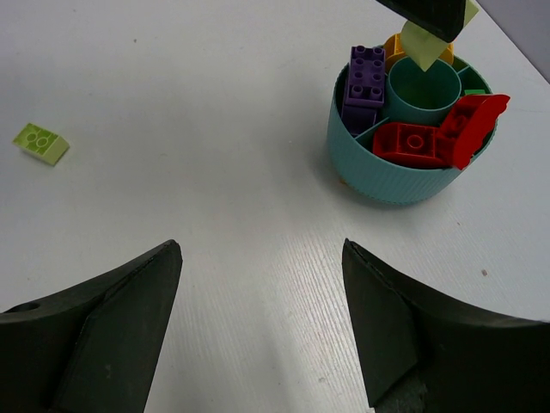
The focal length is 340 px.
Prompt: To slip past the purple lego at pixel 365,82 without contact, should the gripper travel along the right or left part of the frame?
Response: left

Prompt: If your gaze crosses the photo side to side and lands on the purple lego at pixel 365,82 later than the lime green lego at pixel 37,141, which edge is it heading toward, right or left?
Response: right

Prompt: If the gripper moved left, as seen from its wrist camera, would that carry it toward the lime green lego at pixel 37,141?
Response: yes

